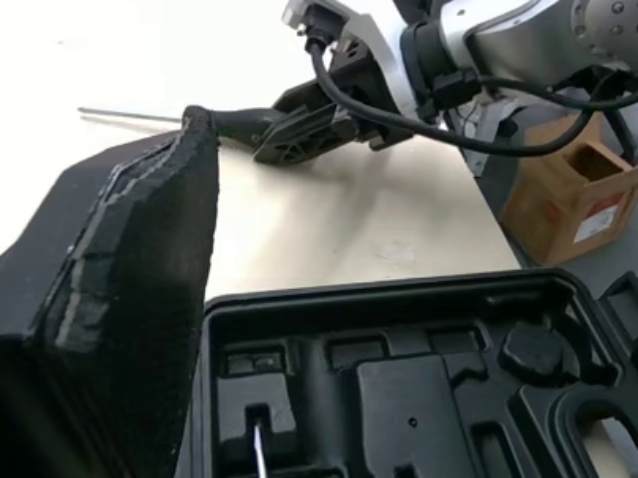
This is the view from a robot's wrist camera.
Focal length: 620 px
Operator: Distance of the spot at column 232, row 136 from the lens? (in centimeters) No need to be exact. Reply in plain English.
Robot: The distance from the camera to the spot at column 232, row 136 is 44 cm.
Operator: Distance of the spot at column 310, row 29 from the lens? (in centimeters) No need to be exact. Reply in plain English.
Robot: The distance from the camera to the spot at column 310, row 29 is 34 cm.
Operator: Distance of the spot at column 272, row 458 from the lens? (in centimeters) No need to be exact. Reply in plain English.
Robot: The distance from the camera to the spot at column 272, row 458 is 25 cm.
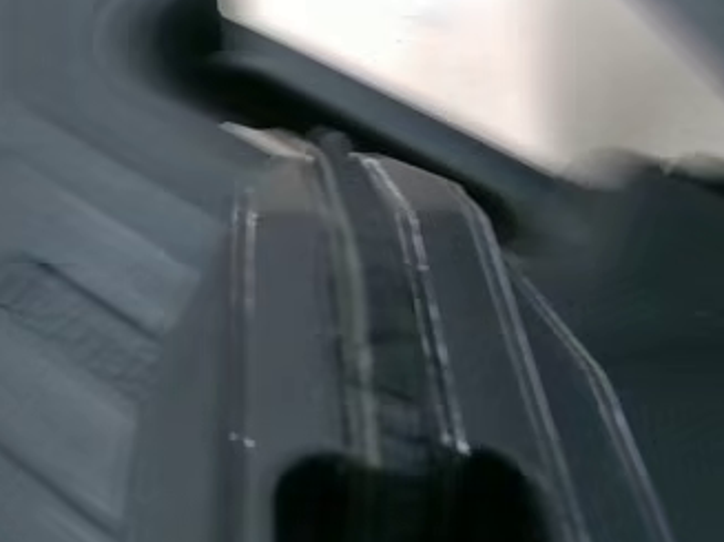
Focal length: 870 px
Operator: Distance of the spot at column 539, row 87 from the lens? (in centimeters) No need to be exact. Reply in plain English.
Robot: The distance from the camera to the spot at column 539, row 87 is 27 cm.
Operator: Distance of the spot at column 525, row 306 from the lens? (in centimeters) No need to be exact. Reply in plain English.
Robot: The distance from the camera to the spot at column 525, row 306 is 7 cm.
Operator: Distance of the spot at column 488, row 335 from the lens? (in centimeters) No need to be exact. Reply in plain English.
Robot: The distance from the camera to the spot at column 488, row 335 is 6 cm.
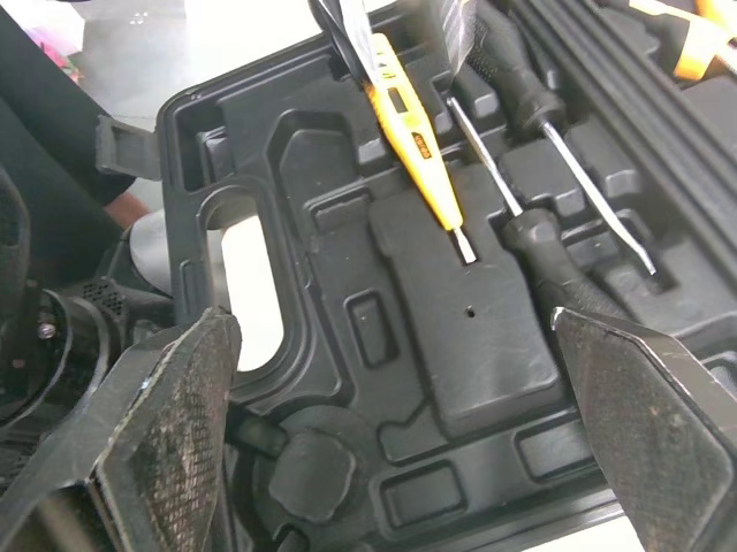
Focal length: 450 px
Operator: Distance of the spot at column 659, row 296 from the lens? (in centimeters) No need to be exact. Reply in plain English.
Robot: The distance from the camera to the spot at column 659, row 296 is 14 cm.
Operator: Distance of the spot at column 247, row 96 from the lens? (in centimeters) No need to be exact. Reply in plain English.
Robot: The distance from the camera to the spot at column 247, row 96 is 23 cm.
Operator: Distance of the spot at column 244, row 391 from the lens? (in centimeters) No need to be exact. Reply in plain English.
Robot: The distance from the camera to the spot at column 244, row 391 is 16 cm.
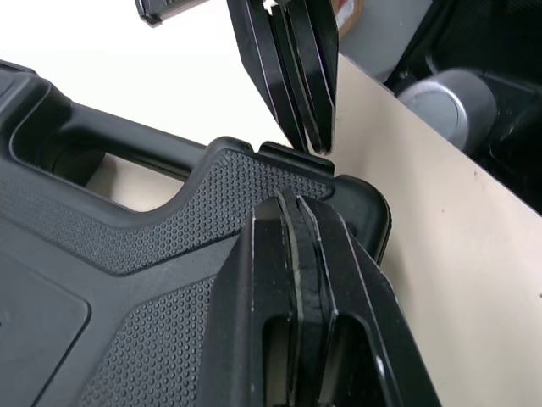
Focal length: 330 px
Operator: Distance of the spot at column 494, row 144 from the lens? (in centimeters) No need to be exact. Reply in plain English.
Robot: The distance from the camera to the spot at column 494, row 144 is 30 cm.
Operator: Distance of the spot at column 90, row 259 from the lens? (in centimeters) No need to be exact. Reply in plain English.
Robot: The distance from the camera to the spot at column 90, row 259 is 11 cm.
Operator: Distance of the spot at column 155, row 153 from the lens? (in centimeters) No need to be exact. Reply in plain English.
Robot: The distance from the camera to the spot at column 155, row 153 is 15 cm.
